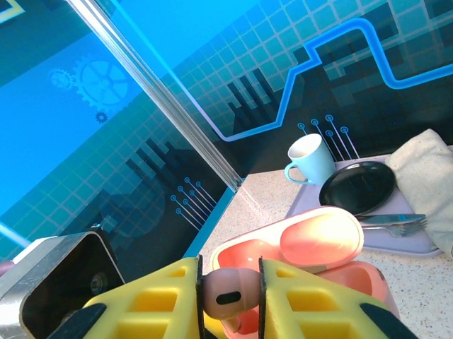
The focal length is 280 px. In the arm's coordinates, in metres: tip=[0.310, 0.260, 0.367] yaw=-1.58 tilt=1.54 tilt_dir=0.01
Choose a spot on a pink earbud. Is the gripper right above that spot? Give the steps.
Pink earbud: pixel (230, 295)
Spot straight below the gripper: (231, 275)
Error right in the picture ≈ 0.002 m
Error up in the picture ≈ -0.011 m
Picture right, in the arm's axes = (cos(yaw), sin(yaw)) = (cos(-1.58), sin(-1.58)) = (-0.009, -1.000)
Picture up, in the arm's axes = (-sin(yaw), cos(yaw)) = (1.000, -0.009)
Move = error right * picture right + error up * picture up = 0.002 * (-0.009, -1.000) + (-0.011) * (1.000, -0.009) = (-0.011, -0.002) m
Goal = tip + move = (0.310, 0.260) + (-0.011, -0.002) = (0.299, 0.258) m
Distance to move = sqrt((-0.011)^2 + (-0.002)^2) = 0.011 m
Lined up (within 0.02 m)? 0.011 < 0.02, so yes
